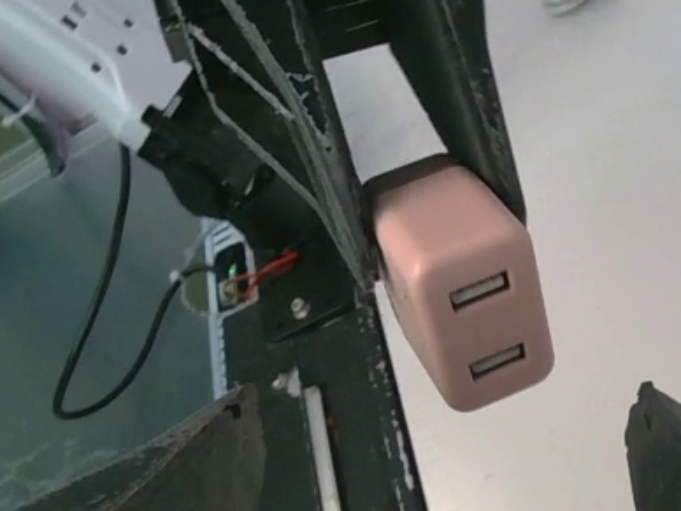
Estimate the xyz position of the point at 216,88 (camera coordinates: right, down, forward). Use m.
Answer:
(-0.031, -0.042, 0.204)

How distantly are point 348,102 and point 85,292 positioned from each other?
0.28 m

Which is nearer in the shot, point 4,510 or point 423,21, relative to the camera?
point 423,21

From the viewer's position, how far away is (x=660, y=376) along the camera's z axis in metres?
0.39

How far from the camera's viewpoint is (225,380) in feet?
1.80

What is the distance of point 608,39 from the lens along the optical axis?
1.779 ft

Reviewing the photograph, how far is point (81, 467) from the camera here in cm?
57.7

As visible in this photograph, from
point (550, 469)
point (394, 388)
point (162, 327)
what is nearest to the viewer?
point (550, 469)

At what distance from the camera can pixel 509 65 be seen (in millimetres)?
582

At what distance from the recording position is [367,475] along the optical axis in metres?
0.45

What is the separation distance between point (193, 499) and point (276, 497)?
1.244 ft

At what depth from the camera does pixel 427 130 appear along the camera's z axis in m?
0.59

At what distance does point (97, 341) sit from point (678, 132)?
476mm

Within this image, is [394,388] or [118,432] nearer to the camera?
[394,388]

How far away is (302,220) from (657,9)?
0.30 meters

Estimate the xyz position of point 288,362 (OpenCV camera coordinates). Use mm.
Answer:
(-34, 74, 526)

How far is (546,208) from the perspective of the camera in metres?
0.49

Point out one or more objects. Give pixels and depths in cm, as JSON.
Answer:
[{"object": "plug", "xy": [462, 290], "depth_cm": 14.3}]
